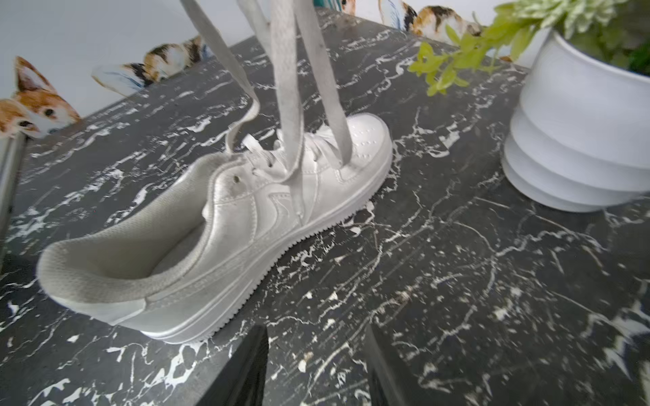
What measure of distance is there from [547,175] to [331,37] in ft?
1.502

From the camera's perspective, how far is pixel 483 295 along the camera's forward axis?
181 millimetres

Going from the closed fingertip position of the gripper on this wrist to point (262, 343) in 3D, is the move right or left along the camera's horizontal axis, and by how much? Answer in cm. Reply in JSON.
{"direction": "left", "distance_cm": 2.1}

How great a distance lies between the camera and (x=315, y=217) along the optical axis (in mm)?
200

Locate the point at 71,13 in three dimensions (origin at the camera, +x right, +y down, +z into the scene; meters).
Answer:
(-0.466, -0.344, 0.433)

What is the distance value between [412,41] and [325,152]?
377 millimetres

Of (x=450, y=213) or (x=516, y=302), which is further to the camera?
(x=450, y=213)

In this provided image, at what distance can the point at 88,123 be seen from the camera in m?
0.451

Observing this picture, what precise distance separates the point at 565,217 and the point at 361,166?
0.189m

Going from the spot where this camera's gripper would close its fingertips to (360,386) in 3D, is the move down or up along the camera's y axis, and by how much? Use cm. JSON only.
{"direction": "down", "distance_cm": 7.0}

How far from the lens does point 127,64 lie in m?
0.519

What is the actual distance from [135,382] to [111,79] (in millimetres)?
610

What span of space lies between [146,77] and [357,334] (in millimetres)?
695

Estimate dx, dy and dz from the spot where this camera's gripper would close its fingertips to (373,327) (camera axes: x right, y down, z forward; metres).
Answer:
(0.046, 0.040, 0.086)

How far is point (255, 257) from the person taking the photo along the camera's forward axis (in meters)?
0.180

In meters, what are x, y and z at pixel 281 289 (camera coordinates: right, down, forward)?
(-0.032, 0.072, 0.209)

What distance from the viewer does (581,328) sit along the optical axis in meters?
0.160

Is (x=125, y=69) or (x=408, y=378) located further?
(x=125, y=69)

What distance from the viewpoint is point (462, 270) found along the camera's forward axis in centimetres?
19.3

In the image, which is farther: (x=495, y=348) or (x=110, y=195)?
(x=110, y=195)

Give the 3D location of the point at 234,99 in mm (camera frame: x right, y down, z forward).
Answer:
(-144, -176, 407)

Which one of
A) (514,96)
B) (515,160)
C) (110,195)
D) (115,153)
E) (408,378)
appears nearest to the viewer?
(408,378)

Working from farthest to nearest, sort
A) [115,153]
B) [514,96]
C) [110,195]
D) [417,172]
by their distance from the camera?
[115,153] → [110,195] → [514,96] → [417,172]

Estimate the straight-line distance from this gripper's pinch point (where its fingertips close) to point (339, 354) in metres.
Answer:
0.099

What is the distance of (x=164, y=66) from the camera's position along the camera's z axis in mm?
558

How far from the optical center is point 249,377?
7.2 centimetres

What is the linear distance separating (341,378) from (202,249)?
13.1 centimetres
